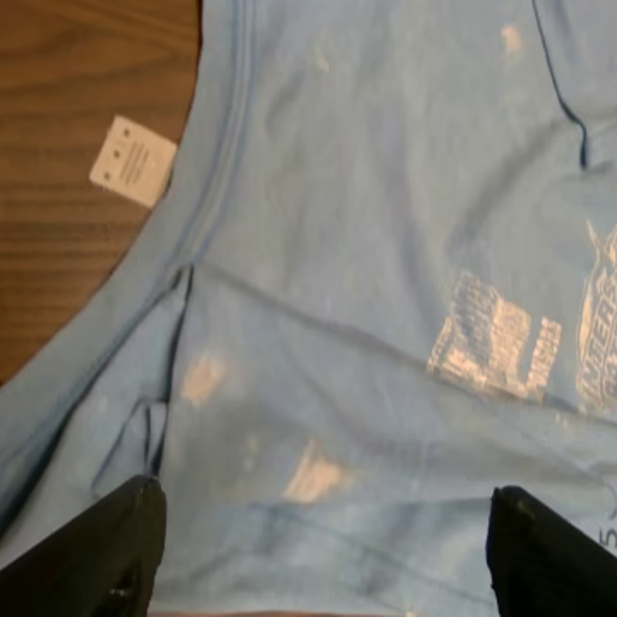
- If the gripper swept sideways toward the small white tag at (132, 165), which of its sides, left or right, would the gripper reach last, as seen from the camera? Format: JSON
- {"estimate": "left"}
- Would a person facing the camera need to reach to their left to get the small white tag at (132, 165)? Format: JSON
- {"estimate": "no"}
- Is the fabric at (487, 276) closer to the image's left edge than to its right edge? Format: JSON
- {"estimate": "no"}
